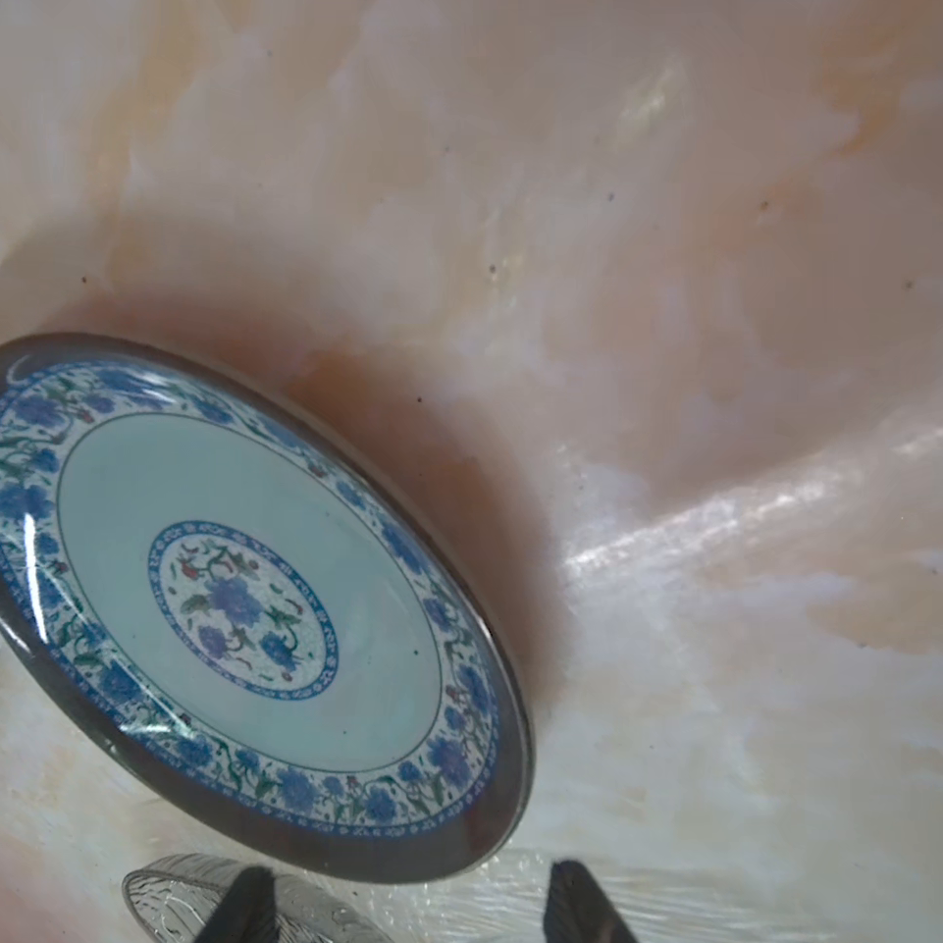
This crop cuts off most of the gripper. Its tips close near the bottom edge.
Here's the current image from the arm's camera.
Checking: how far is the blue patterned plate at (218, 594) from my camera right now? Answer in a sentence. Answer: Its depth is about 15.9 centimeters.
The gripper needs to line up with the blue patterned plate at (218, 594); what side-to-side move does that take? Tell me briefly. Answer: Approximately 4.5 centimeters left.
